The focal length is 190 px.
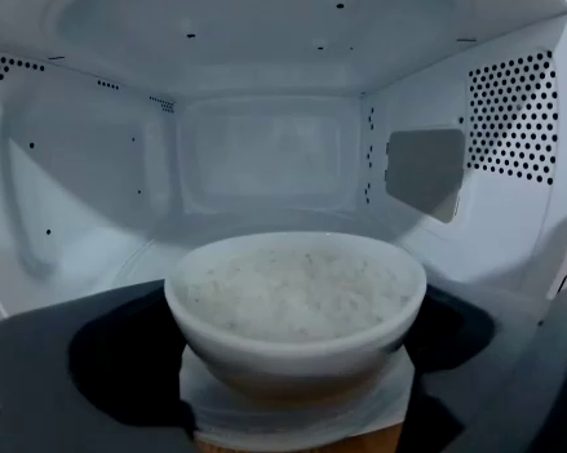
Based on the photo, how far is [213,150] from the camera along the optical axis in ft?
0.86

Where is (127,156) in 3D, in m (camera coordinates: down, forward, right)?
(-0.070, 0.177, -0.176)

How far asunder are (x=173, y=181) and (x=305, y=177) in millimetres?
197

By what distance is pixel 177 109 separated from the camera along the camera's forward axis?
22.8 cm

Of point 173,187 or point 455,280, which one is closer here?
point 455,280

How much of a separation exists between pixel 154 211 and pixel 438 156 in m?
0.31

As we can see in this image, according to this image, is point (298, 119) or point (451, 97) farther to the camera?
point (298, 119)

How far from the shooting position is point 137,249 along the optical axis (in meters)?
0.19

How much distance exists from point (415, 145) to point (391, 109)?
6.1 centimetres

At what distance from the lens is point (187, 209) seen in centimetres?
28.8

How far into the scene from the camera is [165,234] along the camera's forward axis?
0.772ft

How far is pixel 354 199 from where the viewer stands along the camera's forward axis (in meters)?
0.31

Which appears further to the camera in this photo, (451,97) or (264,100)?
(264,100)

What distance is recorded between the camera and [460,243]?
0.11 metres

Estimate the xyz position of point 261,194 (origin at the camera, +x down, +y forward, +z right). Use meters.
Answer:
(-0.049, 0.296, -0.034)

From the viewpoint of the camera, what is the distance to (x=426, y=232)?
0.15 m

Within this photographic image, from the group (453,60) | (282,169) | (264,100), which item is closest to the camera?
(453,60)

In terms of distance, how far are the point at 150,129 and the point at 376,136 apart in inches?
11.58

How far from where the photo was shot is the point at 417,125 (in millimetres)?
140

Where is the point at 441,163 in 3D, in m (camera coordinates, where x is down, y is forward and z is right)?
(-0.045, 0.122, 0.124)

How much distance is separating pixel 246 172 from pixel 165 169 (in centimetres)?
11.6

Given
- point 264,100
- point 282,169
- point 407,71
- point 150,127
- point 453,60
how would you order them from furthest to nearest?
point 282,169
point 264,100
point 150,127
point 407,71
point 453,60
